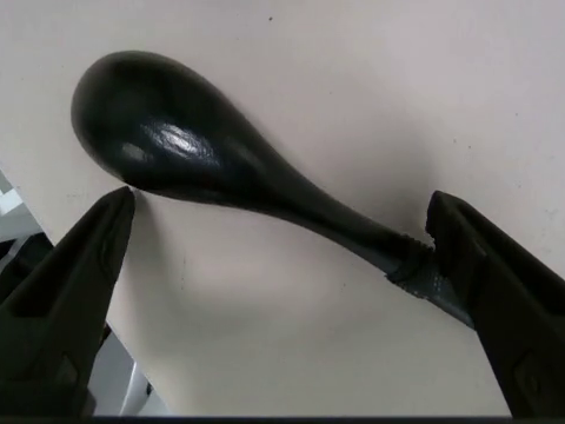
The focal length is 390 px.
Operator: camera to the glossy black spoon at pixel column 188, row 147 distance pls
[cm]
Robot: 10.5 cm
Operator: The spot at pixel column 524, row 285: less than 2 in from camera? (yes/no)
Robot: No
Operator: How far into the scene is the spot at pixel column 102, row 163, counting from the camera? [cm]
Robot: 11.0 cm
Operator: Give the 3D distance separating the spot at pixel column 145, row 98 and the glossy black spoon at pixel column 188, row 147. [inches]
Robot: 0.7 in
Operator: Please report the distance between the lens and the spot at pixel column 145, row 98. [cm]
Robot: 10.4 cm
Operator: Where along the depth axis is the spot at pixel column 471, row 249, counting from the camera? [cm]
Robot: 10.1 cm
